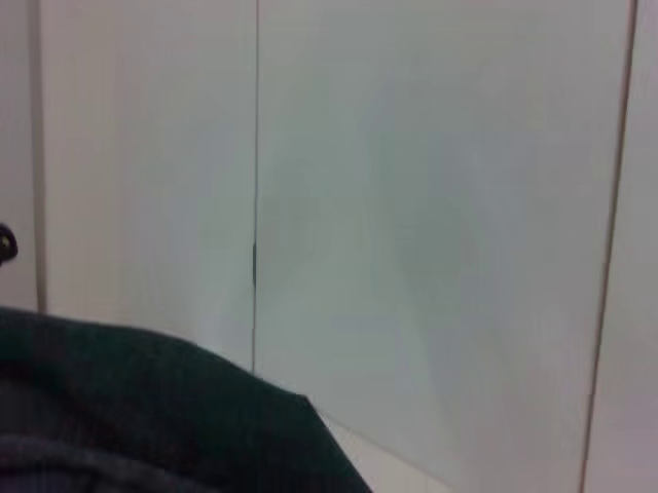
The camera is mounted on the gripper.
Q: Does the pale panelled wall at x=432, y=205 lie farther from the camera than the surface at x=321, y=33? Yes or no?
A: No.
